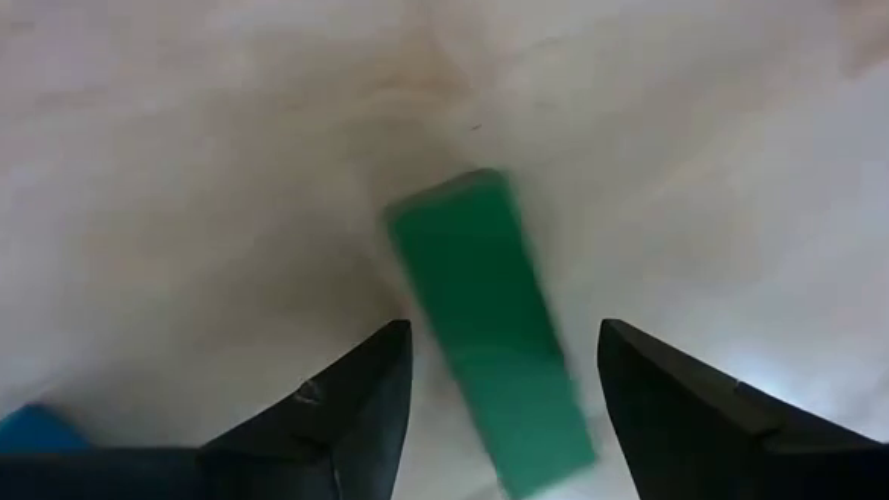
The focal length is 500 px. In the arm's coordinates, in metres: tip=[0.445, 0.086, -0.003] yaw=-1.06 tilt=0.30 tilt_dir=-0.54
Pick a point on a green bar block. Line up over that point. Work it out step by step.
Green bar block: at (488, 327)
Going straight down, the gripper lands at: (517, 346)
Gap right in the image ≈ -0.006 m
Gap up in the image ≈ 0.005 m
Image right, in the arm's axes = (cos(yaw), sin(yaw)) = (cos(-1.06), sin(-1.06)) = (0.489, -0.872)
Image up, in the arm's axes = (-sin(yaw), cos(yaw)) = (0.872, 0.489)
Move = gap right × image right + gap up × image up = -0.006 × (0.489, -0.872) + 0.005 × (0.872, 0.489) = (0.001, 0.008) m
New position = tip + move = (0.445, 0.086) + (0.001, 0.008) = (0.446, 0.094) m
Distance to move = √(0.001² + 0.008²) = 0.008 m
Lined up to begin with (within 0.02 m)? 0.008 < 0.02, so yes
